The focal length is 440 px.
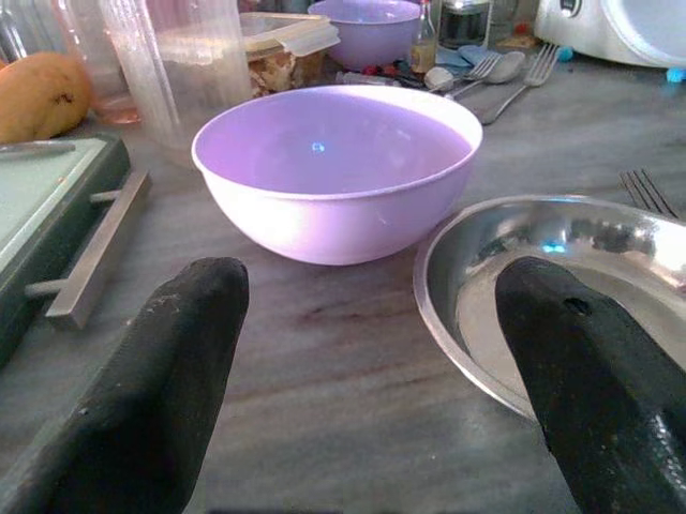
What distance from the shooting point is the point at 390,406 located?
15.6 centimetres

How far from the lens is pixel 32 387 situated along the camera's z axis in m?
0.174

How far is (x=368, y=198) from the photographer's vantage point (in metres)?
0.156

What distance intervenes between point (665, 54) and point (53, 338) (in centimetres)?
53.1

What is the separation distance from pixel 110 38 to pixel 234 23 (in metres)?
0.084

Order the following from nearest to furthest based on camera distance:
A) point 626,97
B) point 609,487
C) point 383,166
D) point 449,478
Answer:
point 609,487
point 449,478
point 383,166
point 626,97

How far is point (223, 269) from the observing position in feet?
0.294

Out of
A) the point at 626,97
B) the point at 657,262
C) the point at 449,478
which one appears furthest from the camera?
the point at 626,97

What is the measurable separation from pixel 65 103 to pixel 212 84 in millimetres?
179

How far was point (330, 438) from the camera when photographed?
148mm

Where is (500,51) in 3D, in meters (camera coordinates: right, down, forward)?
(0.207, -0.265, 0.560)

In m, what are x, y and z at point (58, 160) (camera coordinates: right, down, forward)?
(-0.201, -0.068, 0.309)

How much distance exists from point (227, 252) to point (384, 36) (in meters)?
0.338

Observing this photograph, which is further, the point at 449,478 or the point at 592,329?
the point at 449,478

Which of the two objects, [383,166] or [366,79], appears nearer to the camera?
[383,166]

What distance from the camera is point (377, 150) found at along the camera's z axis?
0.258 metres

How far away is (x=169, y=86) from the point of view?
0.288 meters

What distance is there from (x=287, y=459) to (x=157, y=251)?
147mm

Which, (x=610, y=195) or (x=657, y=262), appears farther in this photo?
(x=610, y=195)

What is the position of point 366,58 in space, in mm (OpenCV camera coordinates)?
(28, -216, 474)

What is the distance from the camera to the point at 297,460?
143 mm

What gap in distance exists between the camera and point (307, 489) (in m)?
0.135

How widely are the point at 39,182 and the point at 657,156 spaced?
41.5cm
